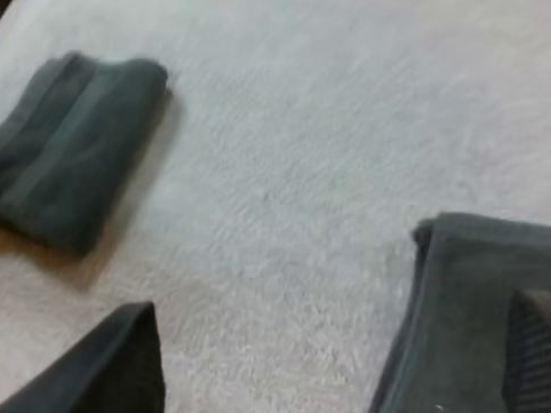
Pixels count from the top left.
Q1. How far is the spot at pixel (338, 57) from me, looking through this camera?
A) 486 millimetres
B) 718 millimetres
A1. A

Q2. Does the spot at pixel (40, 391) lie beyond 200 millimetres of the camera?
A) Yes
B) No
A2. B

Q3. Can you tell if the spot at pixel (392, 294) is closer to the camera than the spot at pixel (189, 127)?
A) Yes
B) No
A3. A

Q4. What's the camera depth reading for the spot at pixel (494, 391)?
A) 183 millimetres
B) 359 millimetres
C) 94 millimetres
D) 702 millimetres
A4. B

Q5. Along the viewing direction, how far away is the spot at pixel (514, 173)?
A) 1535 millimetres
B) 983 millimetres
C) 404 millimetres
D) 630 millimetres
A5. C

Q6. Estimate the distance from the camera to the spot at pixel (266, 129).
A) 263 millimetres
B) 485 millimetres
C) 894 millimetres
D) 143 millimetres
A6. B

